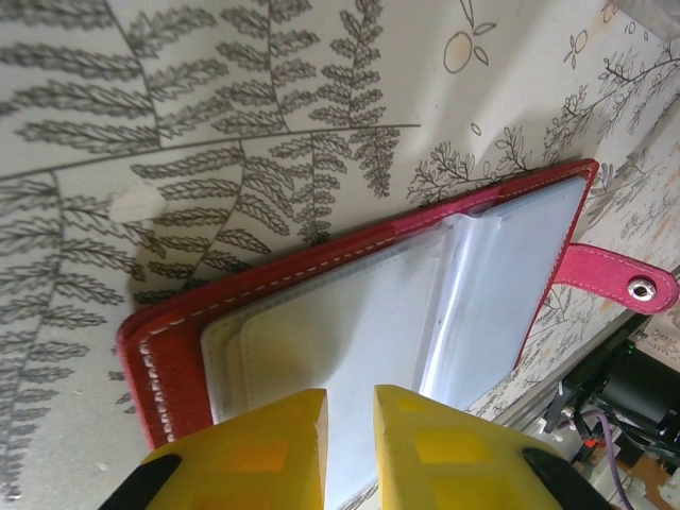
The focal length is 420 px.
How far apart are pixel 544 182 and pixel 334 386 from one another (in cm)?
9.0

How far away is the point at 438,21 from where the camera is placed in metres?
0.08

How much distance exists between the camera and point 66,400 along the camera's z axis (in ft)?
0.22

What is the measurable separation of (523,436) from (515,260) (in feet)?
0.24

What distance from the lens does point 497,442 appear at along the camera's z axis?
6.5cm

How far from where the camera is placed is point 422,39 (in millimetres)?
77

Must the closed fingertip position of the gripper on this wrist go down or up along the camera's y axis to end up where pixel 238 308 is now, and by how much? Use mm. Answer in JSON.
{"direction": "up", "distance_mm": 25}

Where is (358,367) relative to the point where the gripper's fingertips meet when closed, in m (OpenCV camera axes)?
(0.002, -0.006, 0.010)

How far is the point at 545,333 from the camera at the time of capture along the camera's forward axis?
23.4 centimetres

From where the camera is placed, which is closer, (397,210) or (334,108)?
(334,108)

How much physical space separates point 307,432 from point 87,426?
0.04m

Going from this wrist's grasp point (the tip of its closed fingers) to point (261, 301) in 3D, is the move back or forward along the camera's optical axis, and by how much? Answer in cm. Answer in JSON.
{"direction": "back", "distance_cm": 1.8}

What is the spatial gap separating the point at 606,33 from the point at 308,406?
0.428 ft

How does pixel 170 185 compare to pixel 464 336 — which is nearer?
pixel 170 185

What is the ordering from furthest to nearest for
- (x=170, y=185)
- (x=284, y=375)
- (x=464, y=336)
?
(x=464, y=336)
(x=284, y=375)
(x=170, y=185)

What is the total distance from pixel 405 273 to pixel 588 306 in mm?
229

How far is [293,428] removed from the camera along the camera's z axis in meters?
0.07

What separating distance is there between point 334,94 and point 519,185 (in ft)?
0.24

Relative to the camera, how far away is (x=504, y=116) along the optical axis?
4.16 inches

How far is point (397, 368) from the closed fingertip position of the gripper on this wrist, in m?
0.03

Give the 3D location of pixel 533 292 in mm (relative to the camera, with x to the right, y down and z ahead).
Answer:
(73, 14, 157)

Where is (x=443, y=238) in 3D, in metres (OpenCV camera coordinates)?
(0.025, -0.004, 0.104)

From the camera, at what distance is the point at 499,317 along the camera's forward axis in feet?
0.48

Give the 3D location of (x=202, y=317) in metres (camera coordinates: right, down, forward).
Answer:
(-0.024, 0.010, 0.069)

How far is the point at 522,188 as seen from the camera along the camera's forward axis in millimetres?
122

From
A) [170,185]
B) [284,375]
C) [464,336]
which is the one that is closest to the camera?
[170,185]

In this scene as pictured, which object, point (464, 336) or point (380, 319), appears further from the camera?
point (464, 336)
